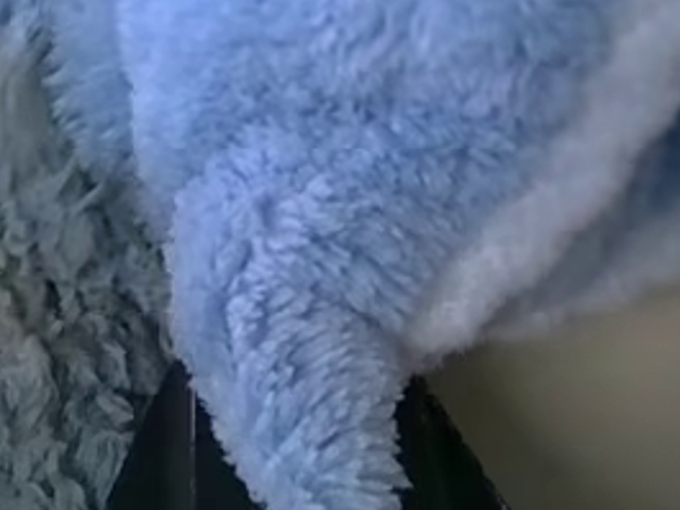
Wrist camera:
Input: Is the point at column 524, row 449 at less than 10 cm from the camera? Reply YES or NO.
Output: NO
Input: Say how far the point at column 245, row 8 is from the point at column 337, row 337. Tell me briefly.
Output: Roughly 3 cm in a straight line.
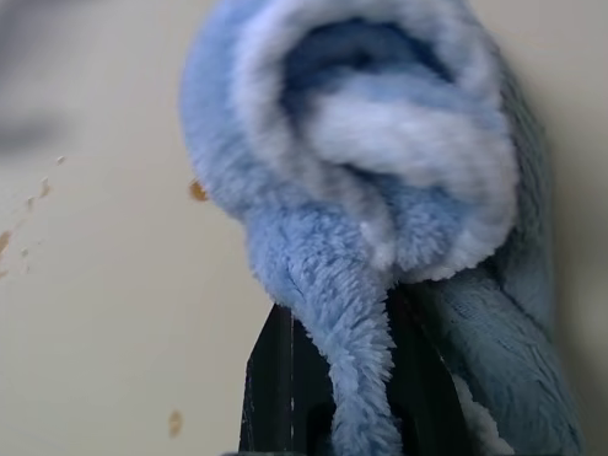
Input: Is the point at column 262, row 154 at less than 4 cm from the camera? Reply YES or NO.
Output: NO
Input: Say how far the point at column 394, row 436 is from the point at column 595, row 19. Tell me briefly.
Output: Roughly 13 cm in a straight line.
